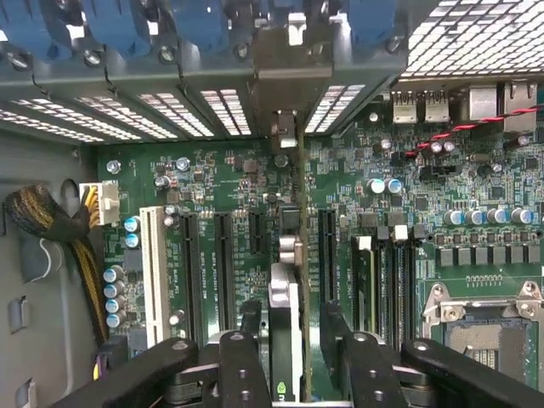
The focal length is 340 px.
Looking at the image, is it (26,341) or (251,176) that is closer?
(26,341)

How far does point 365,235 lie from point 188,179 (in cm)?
11.1

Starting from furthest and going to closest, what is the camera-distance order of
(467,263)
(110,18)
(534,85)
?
(467,263), (534,85), (110,18)

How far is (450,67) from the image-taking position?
0.492 feet

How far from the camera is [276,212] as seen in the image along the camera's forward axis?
7.86 inches

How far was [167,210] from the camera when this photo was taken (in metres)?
0.190

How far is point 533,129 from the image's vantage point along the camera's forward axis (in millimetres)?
170

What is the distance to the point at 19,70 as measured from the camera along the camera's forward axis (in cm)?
9.0

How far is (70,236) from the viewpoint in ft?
0.477

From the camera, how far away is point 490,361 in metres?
0.202

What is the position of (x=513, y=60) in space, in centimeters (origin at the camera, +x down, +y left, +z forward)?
(-6.5, -10.6, 14.5)

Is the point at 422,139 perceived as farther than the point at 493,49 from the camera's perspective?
Yes

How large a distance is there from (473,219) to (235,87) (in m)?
0.163

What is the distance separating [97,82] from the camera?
9.3 cm

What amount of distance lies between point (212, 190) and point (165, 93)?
96 millimetres

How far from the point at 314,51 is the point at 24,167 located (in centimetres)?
14.0

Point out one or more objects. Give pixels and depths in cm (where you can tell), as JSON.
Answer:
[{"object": "motherboard", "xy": [229, 187], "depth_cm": 20.0}, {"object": "gpu", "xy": [289, 280]}]

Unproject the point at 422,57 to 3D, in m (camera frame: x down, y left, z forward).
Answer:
(-0.063, -0.063, 0.137)
